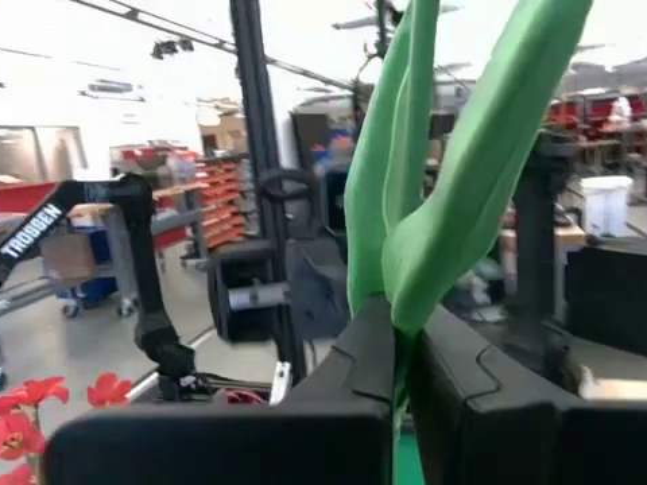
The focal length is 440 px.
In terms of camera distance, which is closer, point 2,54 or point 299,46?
point 2,54

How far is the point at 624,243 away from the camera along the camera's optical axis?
91.28 inches

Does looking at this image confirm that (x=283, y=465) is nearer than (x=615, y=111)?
Yes

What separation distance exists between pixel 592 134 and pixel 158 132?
462.3cm

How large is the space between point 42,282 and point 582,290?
3.922 m

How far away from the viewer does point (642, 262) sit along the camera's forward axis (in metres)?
2.104

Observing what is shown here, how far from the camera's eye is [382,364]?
0.068 m

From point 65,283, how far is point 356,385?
4.162 meters

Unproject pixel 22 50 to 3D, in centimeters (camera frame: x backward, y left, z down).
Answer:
(-360.8, 243.3, -155.6)

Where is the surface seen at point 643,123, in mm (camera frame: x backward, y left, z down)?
(-4493, -3440, -1281)

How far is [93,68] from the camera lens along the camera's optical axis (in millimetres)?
3919

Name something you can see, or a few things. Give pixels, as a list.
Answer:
- stem [403,290]

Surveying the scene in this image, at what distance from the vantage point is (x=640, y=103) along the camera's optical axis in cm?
447.2

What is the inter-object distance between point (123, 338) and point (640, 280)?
10.640 feet

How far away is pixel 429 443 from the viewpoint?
7.7 cm

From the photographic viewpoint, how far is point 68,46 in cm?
379.0

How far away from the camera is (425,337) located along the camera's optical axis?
0.261 feet

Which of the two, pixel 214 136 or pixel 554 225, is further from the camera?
pixel 214 136
